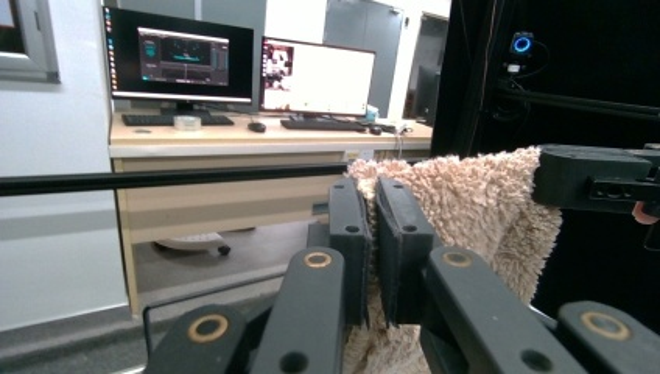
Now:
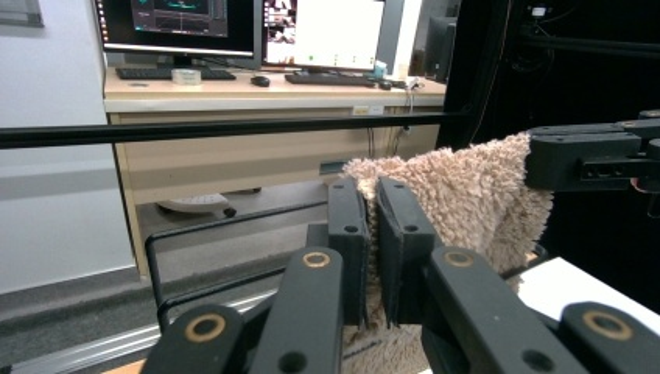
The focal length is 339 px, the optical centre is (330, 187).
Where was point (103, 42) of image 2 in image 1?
[112, 91]
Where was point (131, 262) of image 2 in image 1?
[124, 301]
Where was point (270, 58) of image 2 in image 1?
[267, 104]
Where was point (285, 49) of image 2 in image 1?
[282, 96]
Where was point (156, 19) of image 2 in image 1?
[162, 70]
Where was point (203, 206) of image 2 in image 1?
[198, 244]
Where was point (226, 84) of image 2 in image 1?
[225, 130]
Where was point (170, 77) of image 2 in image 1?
[172, 123]
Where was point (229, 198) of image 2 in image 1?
[224, 236]
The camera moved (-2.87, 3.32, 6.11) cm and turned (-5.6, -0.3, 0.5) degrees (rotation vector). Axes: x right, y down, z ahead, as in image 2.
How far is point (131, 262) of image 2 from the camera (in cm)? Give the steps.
Same point in image 1: (124, 301)
Lens distortion: small
Corrected for the turn = (124, 301) rotated by (5.6, 0.3, -0.5) degrees = (133, 267)
Parallax in y = 267 - 262 = 5 px, too small to triangulate
Estimated depth: about 128.7 cm
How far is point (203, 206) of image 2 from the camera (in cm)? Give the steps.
Same point in image 1: (198, 244)
Lens distortion: small
Corrected for the turn = (198, 244) rotated by (5.6, 0.3, -0.5) degrees = (202, 211)
Parallax in y = 211 - 206 = 5 px, too small to triangulate
Estimated depth: about 171.8 cm
